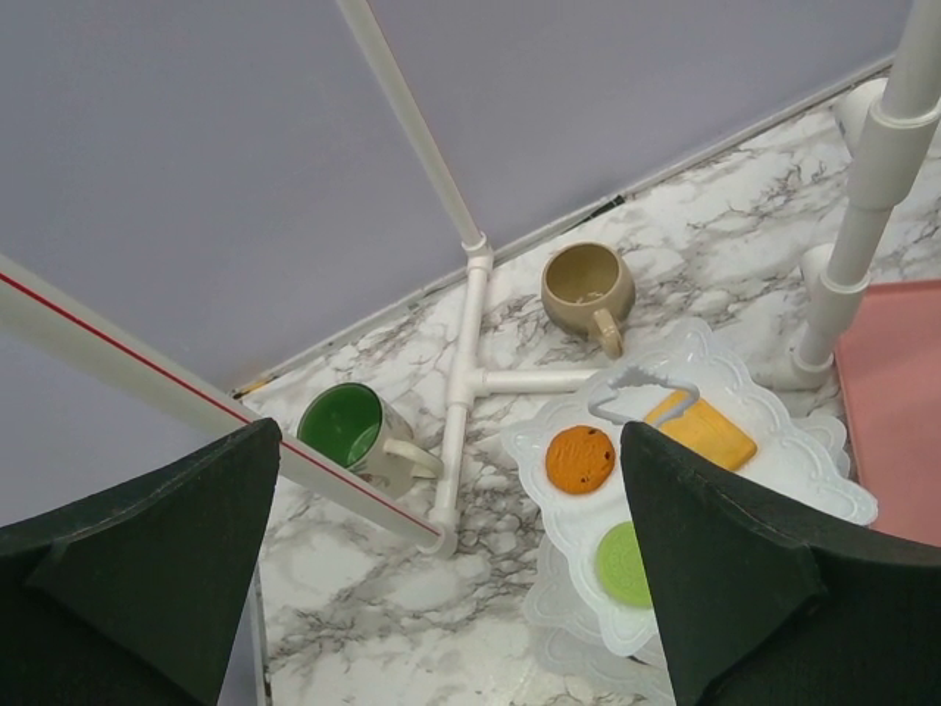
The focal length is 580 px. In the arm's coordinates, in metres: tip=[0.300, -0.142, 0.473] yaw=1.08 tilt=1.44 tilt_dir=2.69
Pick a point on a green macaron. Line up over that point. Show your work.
Green macaron: at (619, 565)
Going straight down, the gripper lands at: (579, 583)
Offset right in the image ≈ 0.022 m
Offset up in the image ≈ 0.007 m
Image right, in the arm's axes = (cos(yaw), sin(yaw)) = (cos(1.08), sin(1.08)) = (0.471, 0.882)
Image up, in the arm's axes = (-sin(yaw), cos(yaw)) = (-0.882, 0.471)
Move = offset right × image right + offset up × image up = 0.022 × (0.471, 0.882) + 0.007 × (-0.882, 0.471) = (0.004, 0.023) m
New position = tip + move = (0.300, -0.142) + (0.004, 0.023) = (0.304, -0.119) m
Distance to move = √(0.004² + 0.023²) = 0.023 m
Lined up before moving (within 0.02 m)? 0.023 ≥ 0.02, so no
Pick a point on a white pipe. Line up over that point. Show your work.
White pipe: at (37, 312)
Going straight down, the gripper lands at: (579, 583)
Offset right in the image ≈ -0.162 m
Offset up in the image ≈ 0.067 m
Image right, in the arm's axes = (cos(yaw), sin(yaw)) = (cos(1.08), sin(1.08)) = (0.471, 0.882)
Image up, in the arm's axes = (-sin(yaw), cos(yaw)) = (-0.882, 0.471)
Move = offset right × image right + offset up × image up = -0.162 × (0.471, 0.882) + 0.067 × (-0.882, 0.471) = (-0.135, -0.111) m
New position = tip + move = (0.300, -0.142) + (-0.135, -0.111) = (0.165, -0.253) m
Distance to move = √((-0.135)² + (-0.111)²) = 0.175 m
Lined up before moving (within 0.02 m)? 0.175 ≥ 0.02, so no
